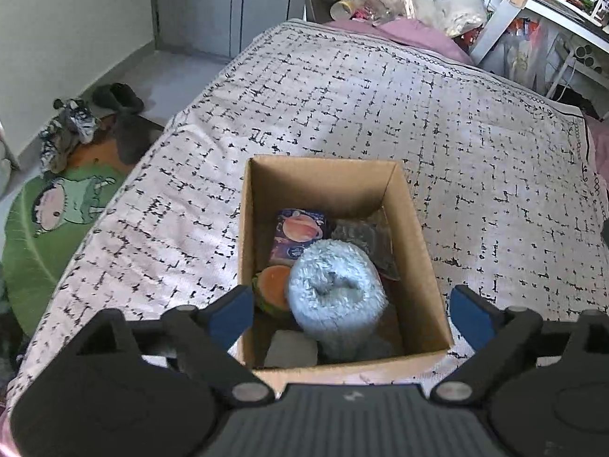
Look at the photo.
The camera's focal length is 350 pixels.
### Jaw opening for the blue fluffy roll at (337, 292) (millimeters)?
76 millimeters.

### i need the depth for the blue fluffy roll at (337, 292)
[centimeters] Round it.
27 centimeters.

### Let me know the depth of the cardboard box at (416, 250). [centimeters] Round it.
31 centimeters.

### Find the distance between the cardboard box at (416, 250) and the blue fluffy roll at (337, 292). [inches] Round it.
3 inches.

